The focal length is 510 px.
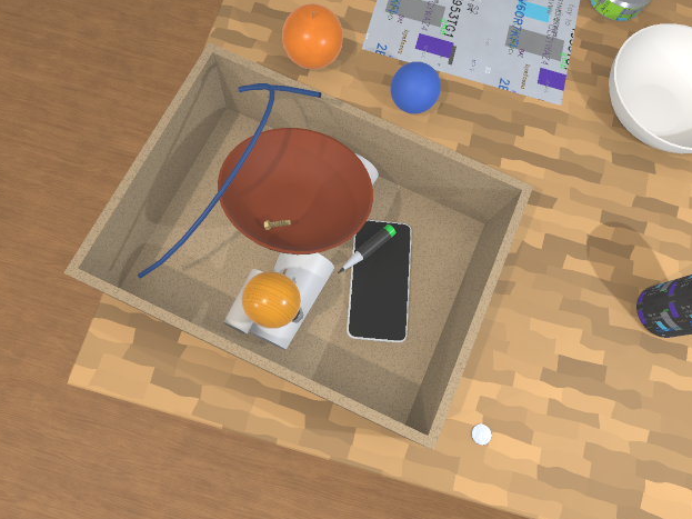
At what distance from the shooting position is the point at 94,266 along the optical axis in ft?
1.743

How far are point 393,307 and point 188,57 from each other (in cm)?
116.5

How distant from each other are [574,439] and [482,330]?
0.165 m

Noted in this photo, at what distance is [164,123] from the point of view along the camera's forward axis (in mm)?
547

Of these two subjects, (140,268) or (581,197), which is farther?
(581,197)

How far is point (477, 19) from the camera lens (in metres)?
0.762

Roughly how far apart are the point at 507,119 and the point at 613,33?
0.764 feet

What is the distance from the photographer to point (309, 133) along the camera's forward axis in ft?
1.952

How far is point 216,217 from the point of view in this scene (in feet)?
2.123

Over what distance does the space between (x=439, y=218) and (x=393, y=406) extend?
0.808ft

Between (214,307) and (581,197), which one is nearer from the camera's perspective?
(214,307)

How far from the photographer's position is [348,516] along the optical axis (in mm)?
1191

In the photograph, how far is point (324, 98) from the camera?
1.876 feet

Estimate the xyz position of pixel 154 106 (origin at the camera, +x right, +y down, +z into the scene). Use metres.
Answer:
(-0.535, -0.429, 1.407)

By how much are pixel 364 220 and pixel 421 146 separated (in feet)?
0.357

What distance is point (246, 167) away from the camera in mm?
580

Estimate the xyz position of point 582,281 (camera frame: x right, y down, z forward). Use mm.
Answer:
(307, 29, 673)

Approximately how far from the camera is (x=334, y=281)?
2.100 feet

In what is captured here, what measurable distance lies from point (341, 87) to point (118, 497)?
1038mm

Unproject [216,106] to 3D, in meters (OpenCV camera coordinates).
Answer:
(-0.168, -0.197, 0.650)
